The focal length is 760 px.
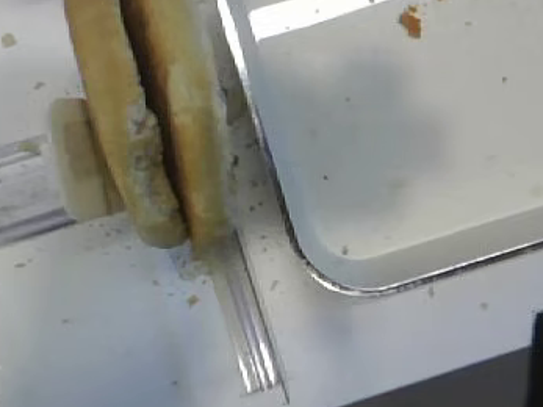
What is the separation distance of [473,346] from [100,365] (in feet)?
0.472

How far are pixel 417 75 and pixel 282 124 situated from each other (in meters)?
0.055

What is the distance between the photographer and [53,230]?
0.954ft

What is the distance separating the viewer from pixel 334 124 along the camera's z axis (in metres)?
0.293

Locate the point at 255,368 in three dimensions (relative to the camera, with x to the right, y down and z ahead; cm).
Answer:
(-0.6, 6.4, 29.7)

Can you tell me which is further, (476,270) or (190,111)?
(476,270)

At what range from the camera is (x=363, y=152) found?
0.294 meters

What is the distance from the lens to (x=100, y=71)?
19.9cm

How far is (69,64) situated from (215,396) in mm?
139

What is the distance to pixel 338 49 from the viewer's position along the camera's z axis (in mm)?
292

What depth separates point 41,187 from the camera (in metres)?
0.290

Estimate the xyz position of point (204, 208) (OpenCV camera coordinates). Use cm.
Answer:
(-1.9, 0.2, 21.1)

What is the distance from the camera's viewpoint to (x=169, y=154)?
216 mm

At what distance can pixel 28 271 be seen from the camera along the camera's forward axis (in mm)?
291

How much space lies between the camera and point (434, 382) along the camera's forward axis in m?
0.309

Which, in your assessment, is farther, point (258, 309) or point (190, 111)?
point (258, 309)

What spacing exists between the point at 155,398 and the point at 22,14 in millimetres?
154

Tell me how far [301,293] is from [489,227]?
7.6 centimetres

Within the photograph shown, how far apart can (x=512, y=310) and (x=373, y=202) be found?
69mm

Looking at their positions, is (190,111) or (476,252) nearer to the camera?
(190,111)

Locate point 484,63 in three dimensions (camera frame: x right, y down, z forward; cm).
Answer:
(8.1, -5.4, 29.5)
